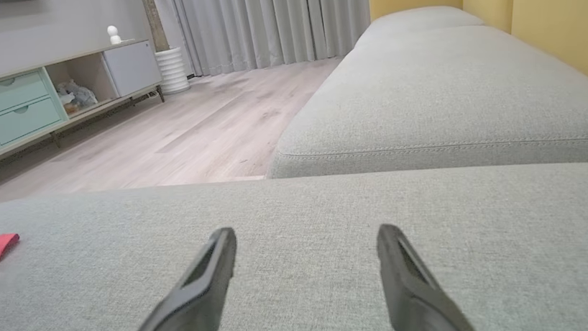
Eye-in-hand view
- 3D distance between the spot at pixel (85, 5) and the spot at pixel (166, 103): 2.9 feet.
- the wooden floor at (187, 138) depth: 6.4 feet.
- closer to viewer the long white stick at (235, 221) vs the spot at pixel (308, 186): Can't see any long white stick.
